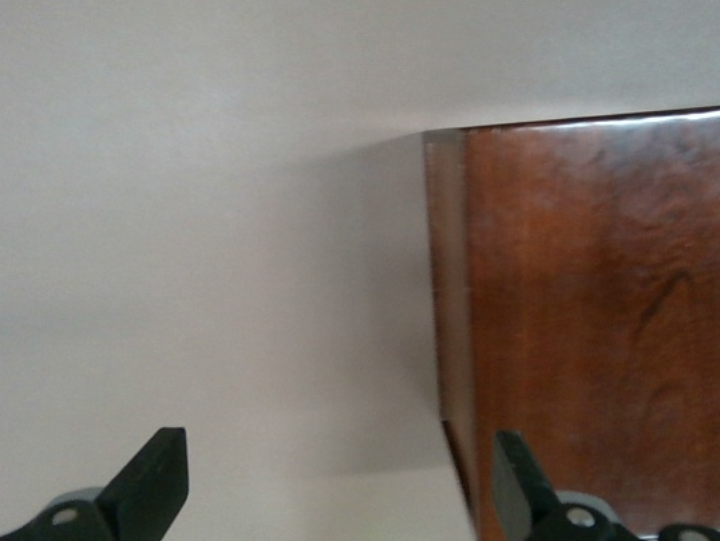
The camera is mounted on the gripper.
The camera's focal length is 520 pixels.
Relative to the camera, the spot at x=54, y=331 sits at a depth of 23.7 inches.
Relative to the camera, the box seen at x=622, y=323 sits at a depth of 14.9 inches.
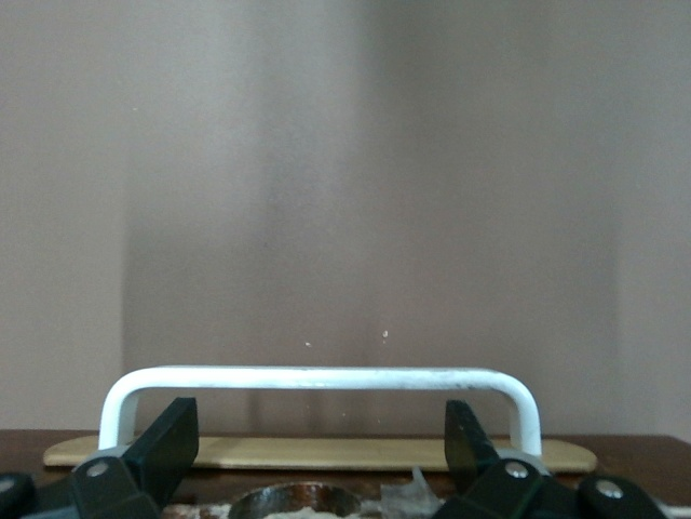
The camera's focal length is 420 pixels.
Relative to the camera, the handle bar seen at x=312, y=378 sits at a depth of 6.5 inches.
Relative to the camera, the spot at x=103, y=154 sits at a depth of 11.9 inches.
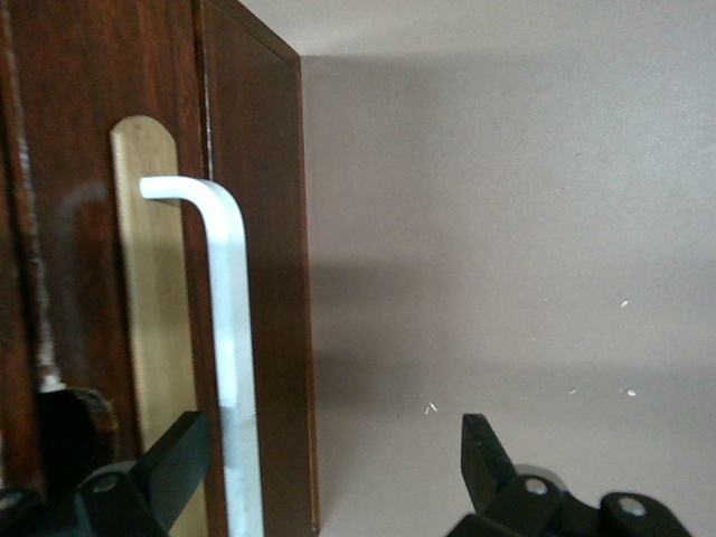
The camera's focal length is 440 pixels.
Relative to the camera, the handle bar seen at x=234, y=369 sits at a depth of 5.8 inches.
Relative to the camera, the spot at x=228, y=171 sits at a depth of 7.9 inches.
